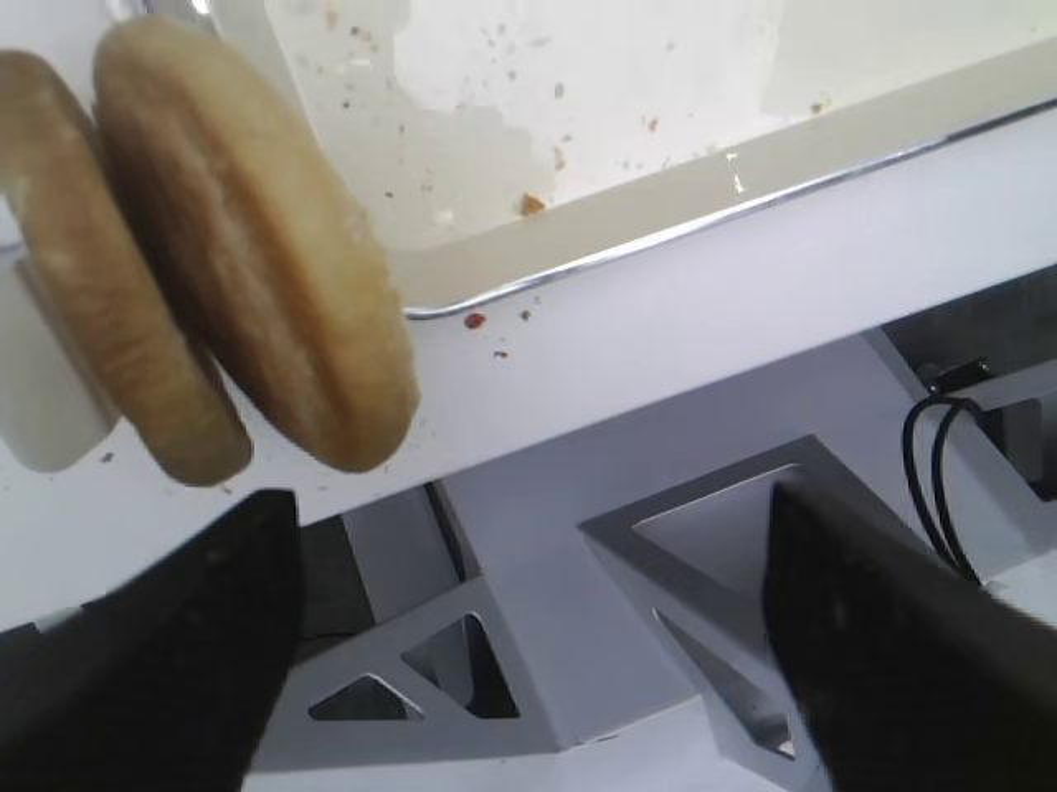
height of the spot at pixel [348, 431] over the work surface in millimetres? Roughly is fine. 81mm
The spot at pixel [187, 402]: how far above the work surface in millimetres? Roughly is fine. 85mm
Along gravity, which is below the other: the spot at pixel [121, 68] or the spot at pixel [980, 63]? the spot at pixel [980, 63]
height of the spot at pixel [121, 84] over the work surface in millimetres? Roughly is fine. 57mm
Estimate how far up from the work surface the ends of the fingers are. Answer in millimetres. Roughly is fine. 115mm
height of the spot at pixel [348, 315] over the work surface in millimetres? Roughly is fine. 89mm
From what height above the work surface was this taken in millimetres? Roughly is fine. 210mm
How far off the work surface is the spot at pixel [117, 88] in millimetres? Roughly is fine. 55mm
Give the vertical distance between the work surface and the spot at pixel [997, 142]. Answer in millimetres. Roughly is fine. 0mm
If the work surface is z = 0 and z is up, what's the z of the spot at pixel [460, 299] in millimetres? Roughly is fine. 26mm
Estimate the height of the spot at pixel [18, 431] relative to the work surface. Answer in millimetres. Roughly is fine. 62mm
